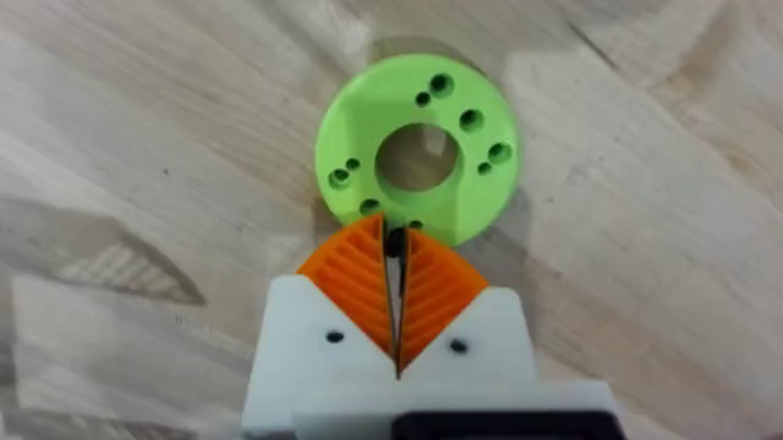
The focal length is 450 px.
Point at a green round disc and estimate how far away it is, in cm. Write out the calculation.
Position in the image: (382, 103)
Opposite edges: (322, 125), (519, 166)
Span in the image = √((519 − 322)² + (166 − 125)²) = 201 px
Physical span ≈ 8.6 cm
Distance from the camera = focal length × physical span ÷ span in the image = 450 × 8.6 ÷ 201 = 19.3 cm
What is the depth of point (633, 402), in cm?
27.9
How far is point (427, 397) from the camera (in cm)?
10.3
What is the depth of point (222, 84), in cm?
19.6
